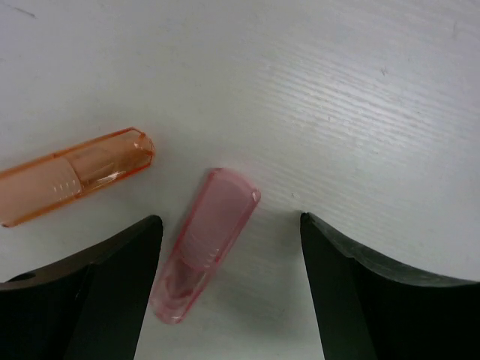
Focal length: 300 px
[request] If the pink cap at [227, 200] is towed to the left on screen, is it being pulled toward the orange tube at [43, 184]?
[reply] Yes.
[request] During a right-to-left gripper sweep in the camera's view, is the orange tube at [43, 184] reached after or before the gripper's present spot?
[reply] After.
